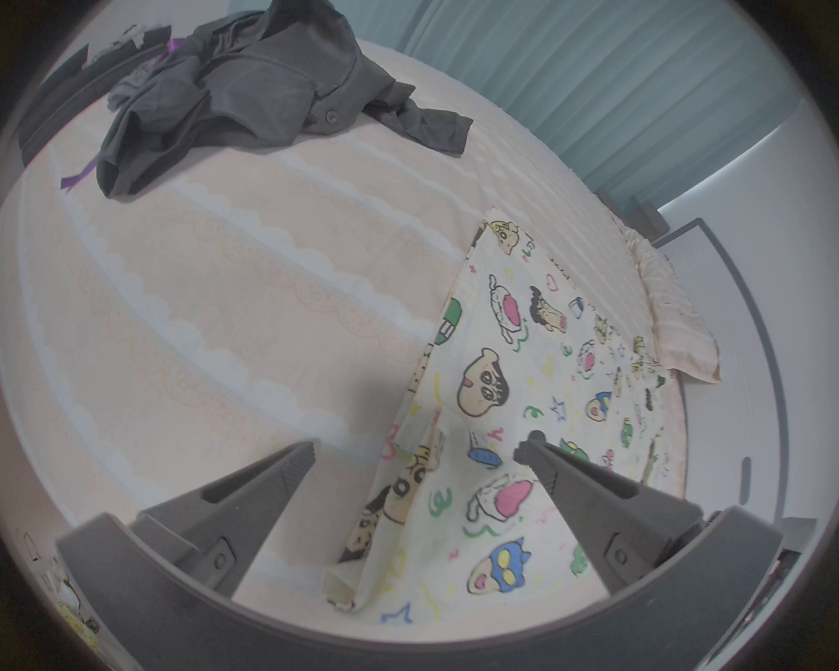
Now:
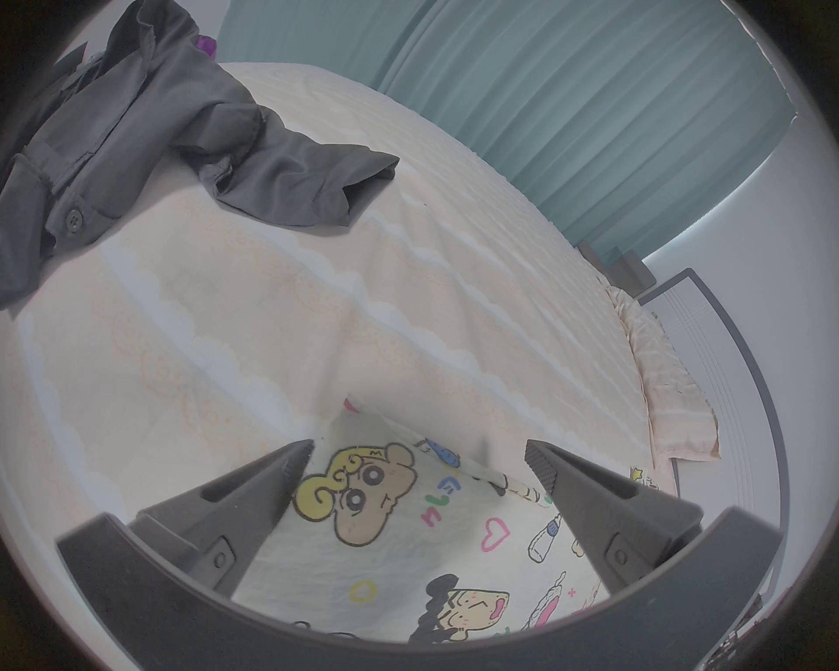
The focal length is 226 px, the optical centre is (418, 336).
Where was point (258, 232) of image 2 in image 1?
[428, 150]
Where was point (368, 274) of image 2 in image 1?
[478, 175]
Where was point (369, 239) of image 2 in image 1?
[472, 162]
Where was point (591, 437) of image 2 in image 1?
[599, 289]
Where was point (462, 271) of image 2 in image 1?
[515, 183]
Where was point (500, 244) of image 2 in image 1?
[532, 176]
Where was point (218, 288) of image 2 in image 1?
[428, 166]
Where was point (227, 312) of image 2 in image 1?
[437, 175]
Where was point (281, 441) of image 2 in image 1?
[473, 215]
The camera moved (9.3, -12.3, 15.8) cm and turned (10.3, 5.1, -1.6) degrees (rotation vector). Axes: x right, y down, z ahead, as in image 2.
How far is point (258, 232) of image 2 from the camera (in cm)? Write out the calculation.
Match in image 1: (428, 150)
Lens distortion: too large to triangulate
Depth by eye ~ 11.2 cm
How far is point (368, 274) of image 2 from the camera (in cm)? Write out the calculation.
Match in image 1: (478, 175)
Lens distortion: too large to triangulate
Depth by eye ~ 14.0 cm
